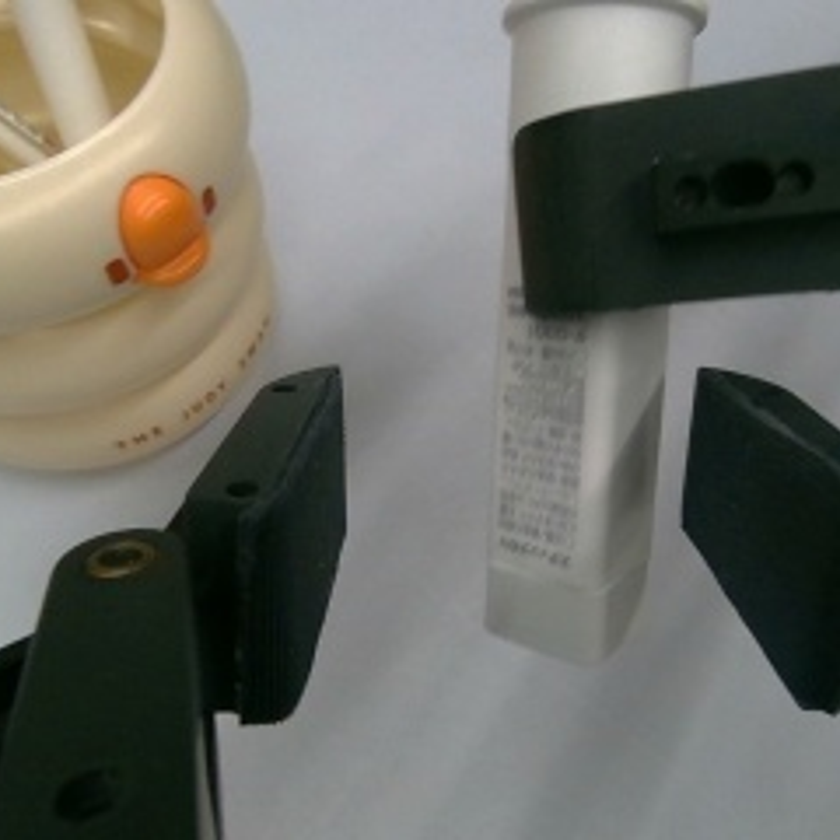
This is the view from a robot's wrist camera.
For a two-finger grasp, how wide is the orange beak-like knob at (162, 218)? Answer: 1.6 centimeters
